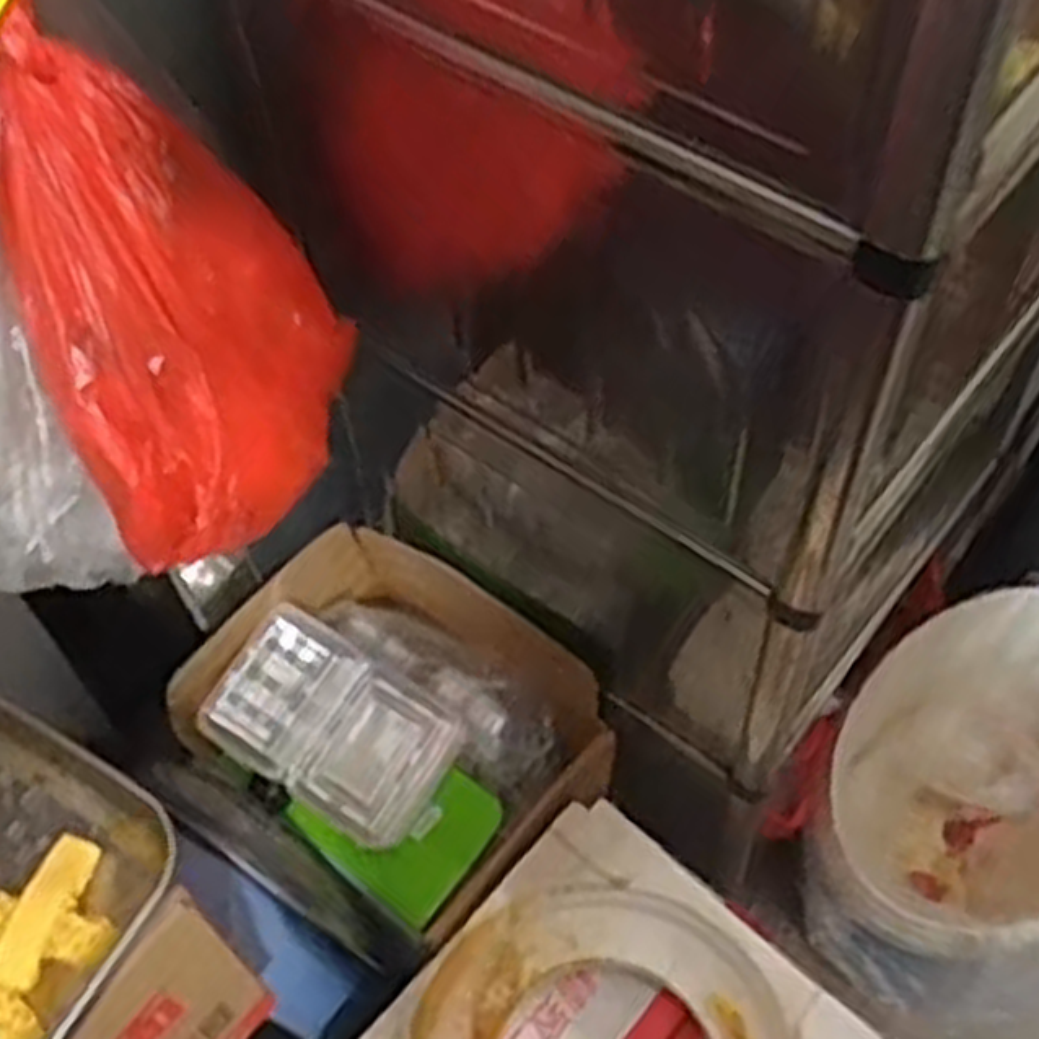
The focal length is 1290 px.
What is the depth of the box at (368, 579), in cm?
104.0
